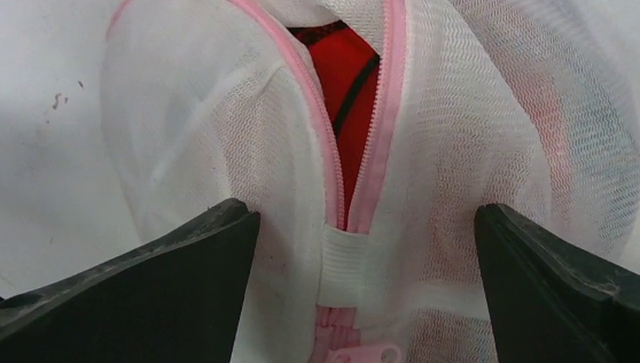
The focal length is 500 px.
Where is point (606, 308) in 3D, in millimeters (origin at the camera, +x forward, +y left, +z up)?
(66, -39, -18)

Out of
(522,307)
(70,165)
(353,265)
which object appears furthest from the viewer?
(70,165)

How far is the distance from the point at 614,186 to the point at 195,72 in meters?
0.140

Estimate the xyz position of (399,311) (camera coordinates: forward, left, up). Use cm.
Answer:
(14.0, -2.3, -3.6)

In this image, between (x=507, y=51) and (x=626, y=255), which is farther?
(x=626, y=255)

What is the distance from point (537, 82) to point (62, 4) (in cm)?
23.7

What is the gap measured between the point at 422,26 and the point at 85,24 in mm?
208

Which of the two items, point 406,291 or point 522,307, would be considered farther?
point 406,291

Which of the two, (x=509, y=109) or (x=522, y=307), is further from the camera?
(x=509, y=109)

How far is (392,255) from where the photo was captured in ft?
0.427

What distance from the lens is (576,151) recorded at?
14.7 centimetres

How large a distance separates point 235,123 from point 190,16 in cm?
4.0

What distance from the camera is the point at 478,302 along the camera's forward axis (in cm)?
14.5

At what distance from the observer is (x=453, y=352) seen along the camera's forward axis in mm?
148

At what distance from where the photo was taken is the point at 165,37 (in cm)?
16.6

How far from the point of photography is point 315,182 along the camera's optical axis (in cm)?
12.8

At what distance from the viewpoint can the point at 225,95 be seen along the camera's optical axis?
148 millimetres

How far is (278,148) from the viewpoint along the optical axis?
0.137 metres

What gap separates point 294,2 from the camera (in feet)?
0.468

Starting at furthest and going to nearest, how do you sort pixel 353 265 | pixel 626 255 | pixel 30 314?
pixel 626 255, pixel 353 265, pixel 30 314

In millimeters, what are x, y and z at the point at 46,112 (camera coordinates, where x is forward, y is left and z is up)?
(270, 140, 36)

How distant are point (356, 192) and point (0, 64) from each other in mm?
239

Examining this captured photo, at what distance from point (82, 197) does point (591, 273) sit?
25.2 cm
